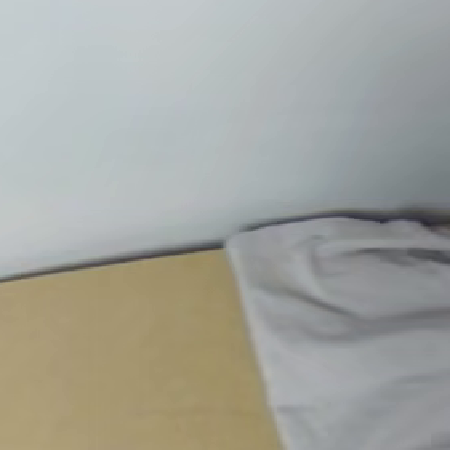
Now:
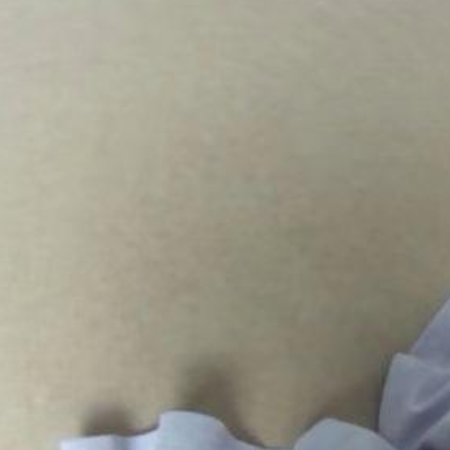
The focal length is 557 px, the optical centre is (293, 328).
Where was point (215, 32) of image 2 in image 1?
[348, 380]
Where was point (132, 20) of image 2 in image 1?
[272, 355]
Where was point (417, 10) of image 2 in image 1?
out of view
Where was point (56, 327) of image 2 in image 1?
out of view
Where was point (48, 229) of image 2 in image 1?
out of view
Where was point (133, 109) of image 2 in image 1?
out of view
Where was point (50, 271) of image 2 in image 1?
out of view
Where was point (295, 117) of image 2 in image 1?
out of view
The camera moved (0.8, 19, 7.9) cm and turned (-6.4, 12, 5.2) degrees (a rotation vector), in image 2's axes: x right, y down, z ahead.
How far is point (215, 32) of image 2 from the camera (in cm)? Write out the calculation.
Match in image 1: (348, 380)
Lens distortion: too large to triangulate
Estimated depth ≈ 33.0 cm
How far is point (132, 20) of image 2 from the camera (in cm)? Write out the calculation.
Match in image 1: (272, 355)
Lens distortion: too large to triangulate
Estimated depth ≈ 32.4 cm
